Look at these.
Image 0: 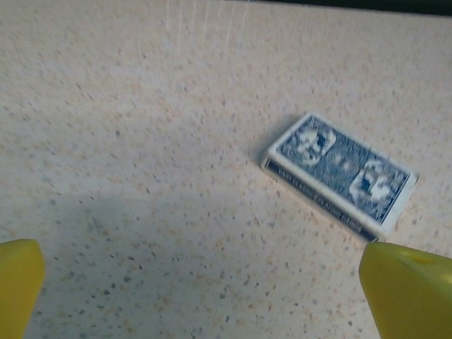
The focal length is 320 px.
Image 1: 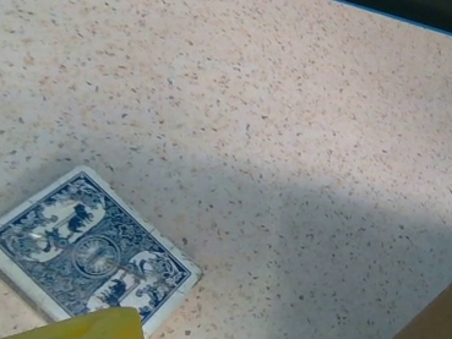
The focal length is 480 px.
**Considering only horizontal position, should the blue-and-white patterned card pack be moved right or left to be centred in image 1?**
right

